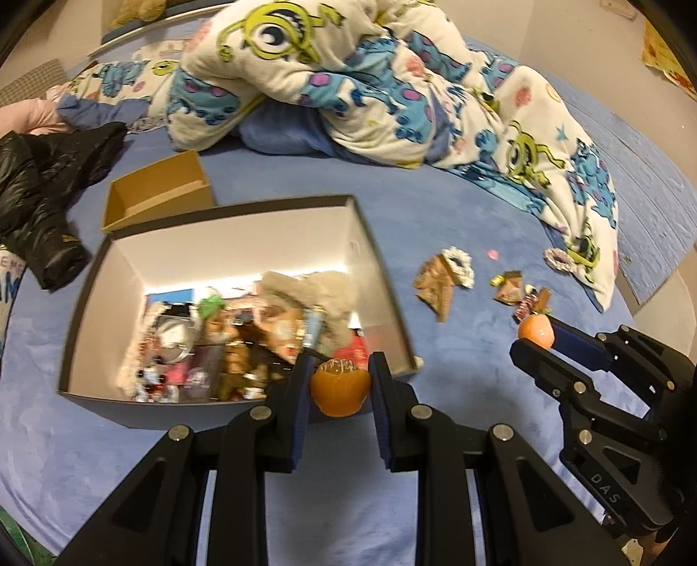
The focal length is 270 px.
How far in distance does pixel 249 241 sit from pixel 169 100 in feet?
1.682

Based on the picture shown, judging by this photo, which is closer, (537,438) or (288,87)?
(537,438)

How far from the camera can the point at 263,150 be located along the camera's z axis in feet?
1.859

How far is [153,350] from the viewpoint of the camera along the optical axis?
0.220 metres

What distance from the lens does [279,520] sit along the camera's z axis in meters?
0.181

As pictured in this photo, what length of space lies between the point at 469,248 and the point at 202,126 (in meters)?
0.611

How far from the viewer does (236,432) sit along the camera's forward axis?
6.6 cm

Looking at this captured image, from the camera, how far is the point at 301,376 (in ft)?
0.325

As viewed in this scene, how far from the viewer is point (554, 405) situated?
0.268 m

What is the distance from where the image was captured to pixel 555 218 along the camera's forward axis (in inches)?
19.29

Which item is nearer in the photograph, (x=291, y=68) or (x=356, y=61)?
(x=291, y=68)

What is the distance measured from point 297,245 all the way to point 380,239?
0.496ft

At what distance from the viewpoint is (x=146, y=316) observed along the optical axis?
0.837 feet

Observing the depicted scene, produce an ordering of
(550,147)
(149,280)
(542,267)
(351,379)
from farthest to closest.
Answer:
(550,147) → (542,267) → (149,280) → (351,379)

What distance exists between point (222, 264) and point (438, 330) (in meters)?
0.288

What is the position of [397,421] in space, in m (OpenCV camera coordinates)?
(0.015, 0.042, 0.075)

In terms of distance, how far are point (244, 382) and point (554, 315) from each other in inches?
18.58

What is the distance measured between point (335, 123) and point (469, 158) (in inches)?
13.24

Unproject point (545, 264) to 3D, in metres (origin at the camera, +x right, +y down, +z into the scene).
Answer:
(0.392, -0.039, 0.438)

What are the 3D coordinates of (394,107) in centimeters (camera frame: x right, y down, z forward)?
(10.0, -37.7, 49.2)

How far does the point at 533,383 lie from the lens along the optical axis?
0.290 metres

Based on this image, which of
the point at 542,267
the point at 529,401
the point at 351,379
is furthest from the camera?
the point at 542,267

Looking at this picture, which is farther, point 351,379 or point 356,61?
point 356,61
